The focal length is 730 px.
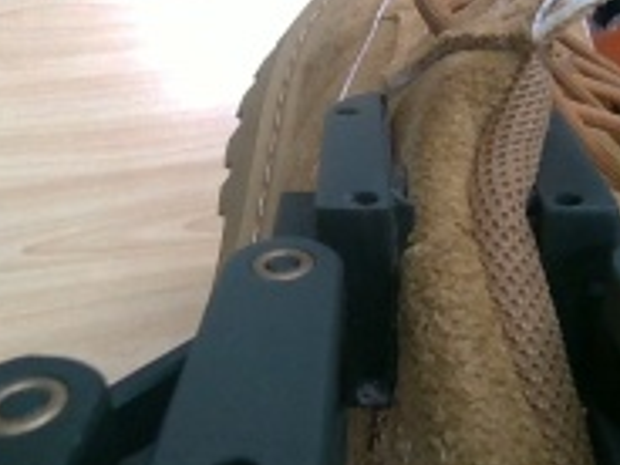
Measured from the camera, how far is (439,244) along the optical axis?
0.282ft

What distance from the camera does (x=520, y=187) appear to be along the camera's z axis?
8.8 centimetres

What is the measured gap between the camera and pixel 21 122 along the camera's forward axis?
0.41m

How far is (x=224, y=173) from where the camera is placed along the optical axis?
0.40 meters

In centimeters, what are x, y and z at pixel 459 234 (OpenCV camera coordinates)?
(1.8, 0.0, 8.6)

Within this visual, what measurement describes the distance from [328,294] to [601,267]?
3.4 cm

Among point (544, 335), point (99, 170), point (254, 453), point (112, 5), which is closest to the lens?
point (254, 453)

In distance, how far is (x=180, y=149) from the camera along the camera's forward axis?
1.343 ft

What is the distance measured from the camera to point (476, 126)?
0.09m

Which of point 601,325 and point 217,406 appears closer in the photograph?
point 217,406

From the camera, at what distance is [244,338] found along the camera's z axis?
6.8cm

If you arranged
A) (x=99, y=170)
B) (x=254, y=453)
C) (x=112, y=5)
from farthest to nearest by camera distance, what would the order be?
(x=112, y=5)
(x=99, y=170)
(x=254, y=453)

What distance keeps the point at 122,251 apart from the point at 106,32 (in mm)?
163

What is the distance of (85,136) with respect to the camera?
40.8cm

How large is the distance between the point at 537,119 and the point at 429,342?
3.3 centimetres

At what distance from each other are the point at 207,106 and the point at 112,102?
0.05 meters

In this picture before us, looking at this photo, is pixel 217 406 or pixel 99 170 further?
pixel 99 170

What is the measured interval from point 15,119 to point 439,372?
1.243 feet

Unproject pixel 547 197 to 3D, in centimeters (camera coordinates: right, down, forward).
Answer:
(2.8, -0.4, 8.5)

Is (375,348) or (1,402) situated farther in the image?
(375,348)

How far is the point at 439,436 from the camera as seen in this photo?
0.08 metres

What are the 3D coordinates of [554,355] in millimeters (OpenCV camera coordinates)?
(27, 13, 79)
